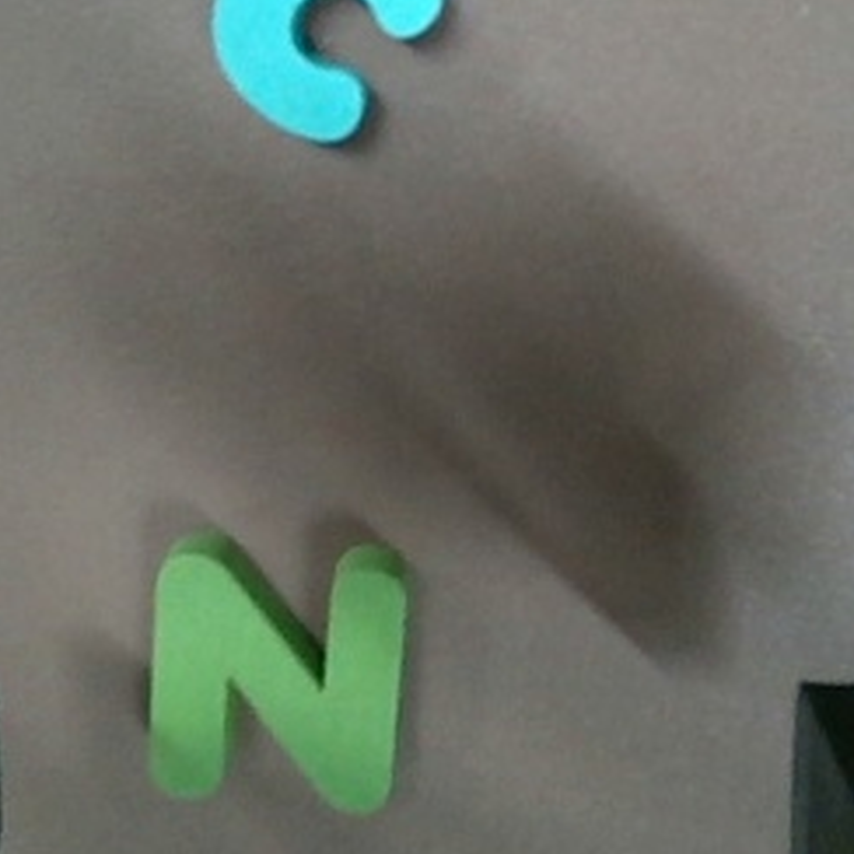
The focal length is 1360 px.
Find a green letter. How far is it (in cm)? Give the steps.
Pixel: (229, 635)
Endpoints: (156, 661), (400, 682)
Apparent size = √((400 - 156)² + (682 - 661)²) = 245 px
Actual size ≈ 2.9 cm
Distance = focal length · actual size / apparent size = 1360 · 2.9 / 245 = 16.1 cm
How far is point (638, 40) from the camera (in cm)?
15.4
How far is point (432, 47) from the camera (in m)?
0.154
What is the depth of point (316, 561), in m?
0.166
